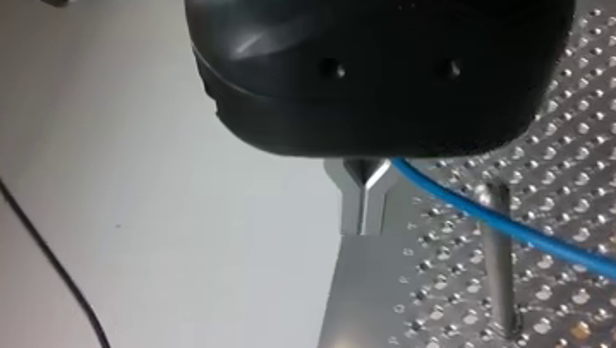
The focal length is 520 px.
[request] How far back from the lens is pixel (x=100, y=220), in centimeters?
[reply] It's roughly 47.8 cm from the lens.
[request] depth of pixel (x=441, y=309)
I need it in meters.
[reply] Estimated at 0.317 m.
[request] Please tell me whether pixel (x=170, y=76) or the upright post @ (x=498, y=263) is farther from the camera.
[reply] Pixel (x=170, y=76) is further away.
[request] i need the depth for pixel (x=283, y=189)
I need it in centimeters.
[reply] Roughly 42.1 cm.
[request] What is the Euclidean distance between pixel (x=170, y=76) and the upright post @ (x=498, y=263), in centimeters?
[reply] I'd say 43.2 cm.
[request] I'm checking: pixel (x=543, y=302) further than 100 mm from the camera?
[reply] yes
